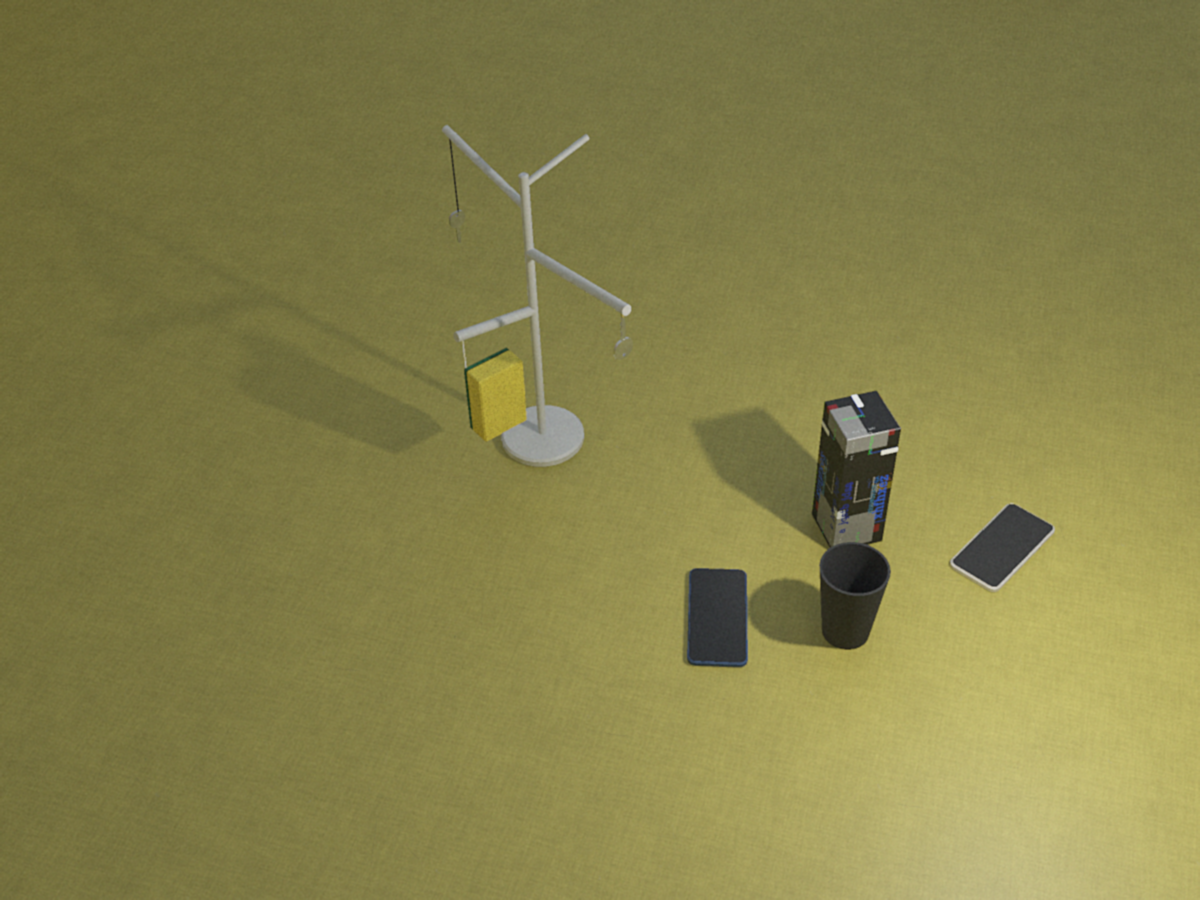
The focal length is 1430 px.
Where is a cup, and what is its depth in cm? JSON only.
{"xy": [851, 575], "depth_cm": 167.1}
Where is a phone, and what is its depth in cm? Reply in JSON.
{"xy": [717, 618], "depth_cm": 170.1}
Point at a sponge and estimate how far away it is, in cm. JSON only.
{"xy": [495, 394], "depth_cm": 177.1}
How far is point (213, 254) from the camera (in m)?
2.263
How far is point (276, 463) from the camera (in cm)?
192.0
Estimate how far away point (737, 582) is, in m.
1.740
